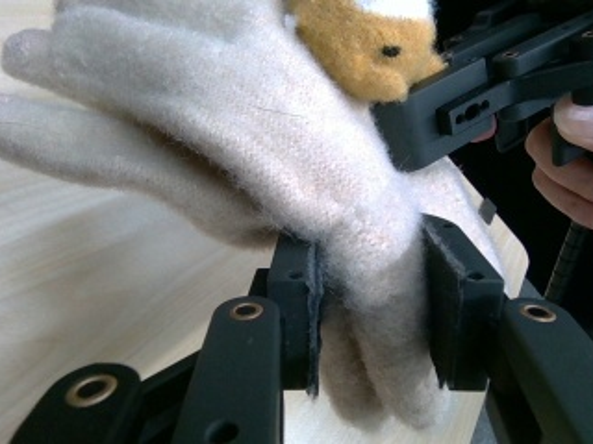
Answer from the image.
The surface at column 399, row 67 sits 109 mm from the camera.
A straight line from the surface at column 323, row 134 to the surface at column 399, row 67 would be 41 mm long.
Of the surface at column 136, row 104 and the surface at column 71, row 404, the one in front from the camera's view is the surface at column 71, row 404.
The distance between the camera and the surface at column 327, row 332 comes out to 94 mm.
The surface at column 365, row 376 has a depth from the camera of 95 mm.
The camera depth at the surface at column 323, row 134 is 85 mm.
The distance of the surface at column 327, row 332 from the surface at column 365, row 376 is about 15 mm.
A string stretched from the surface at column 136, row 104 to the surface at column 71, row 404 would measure 58 mm.
